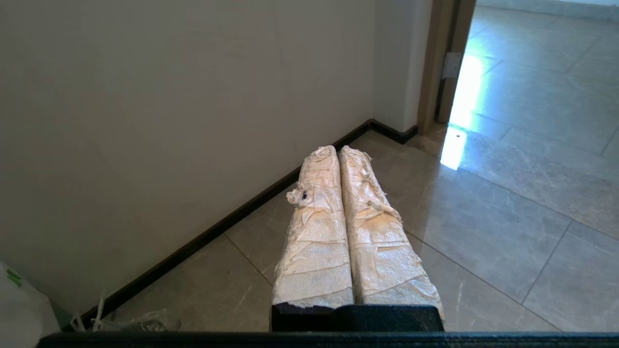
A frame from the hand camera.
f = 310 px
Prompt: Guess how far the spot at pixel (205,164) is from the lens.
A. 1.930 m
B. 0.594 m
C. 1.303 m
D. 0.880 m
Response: D. 0.880 m

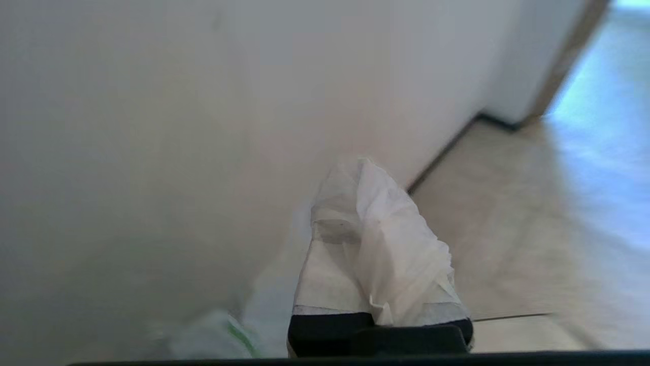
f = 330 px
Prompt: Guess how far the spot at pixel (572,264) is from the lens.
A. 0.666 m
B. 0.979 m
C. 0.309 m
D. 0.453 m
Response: B. 0.979 m

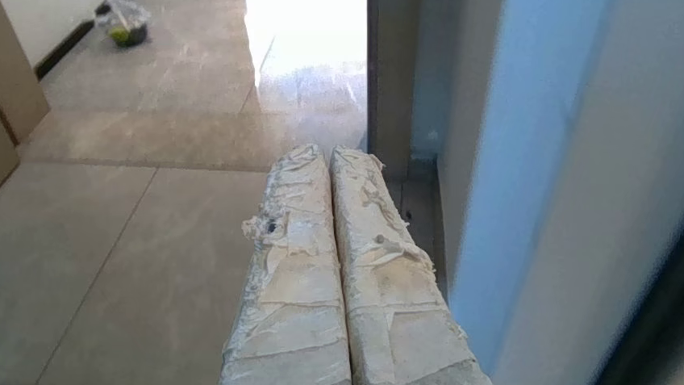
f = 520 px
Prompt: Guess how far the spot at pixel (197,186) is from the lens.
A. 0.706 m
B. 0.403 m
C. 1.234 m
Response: C. 1.234 m

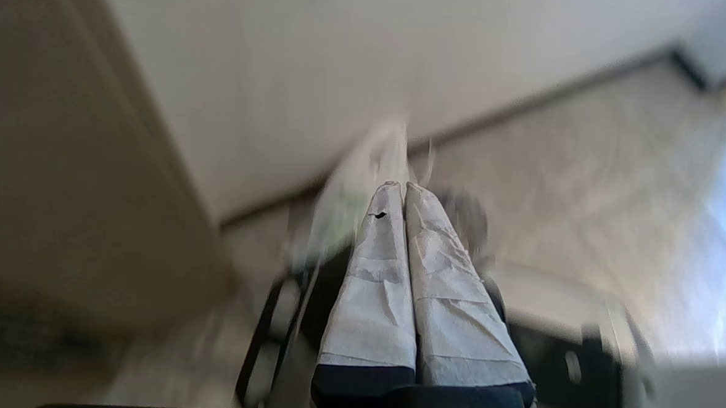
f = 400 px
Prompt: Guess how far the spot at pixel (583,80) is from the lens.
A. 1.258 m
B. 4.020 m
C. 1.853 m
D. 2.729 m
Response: A. 1.258 m

